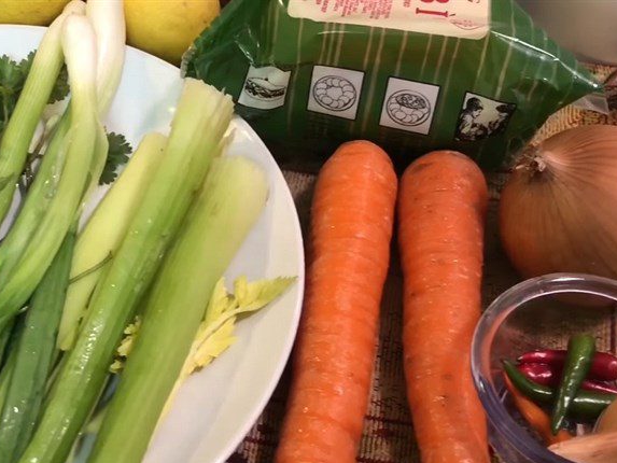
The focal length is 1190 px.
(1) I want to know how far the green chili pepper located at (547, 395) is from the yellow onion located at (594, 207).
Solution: approx 7.8 centimetres
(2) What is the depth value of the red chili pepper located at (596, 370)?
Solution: I'd say 48.3 centimetres.
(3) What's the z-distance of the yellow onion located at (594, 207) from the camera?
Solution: 48.0 centimetres.
